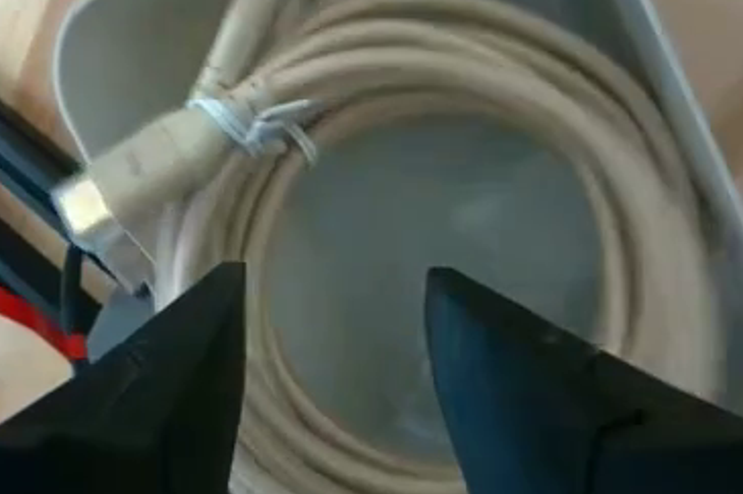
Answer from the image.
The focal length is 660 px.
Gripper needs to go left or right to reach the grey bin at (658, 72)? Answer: right
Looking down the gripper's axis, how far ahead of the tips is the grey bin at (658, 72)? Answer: ~3.7 inches
